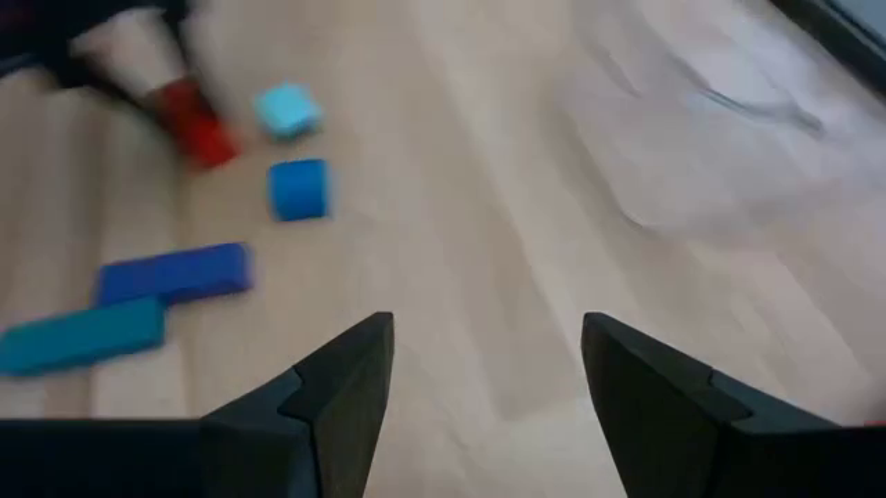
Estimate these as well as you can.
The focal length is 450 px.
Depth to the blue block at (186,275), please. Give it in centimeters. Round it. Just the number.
24
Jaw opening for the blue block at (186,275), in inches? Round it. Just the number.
1
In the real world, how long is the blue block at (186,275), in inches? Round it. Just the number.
3
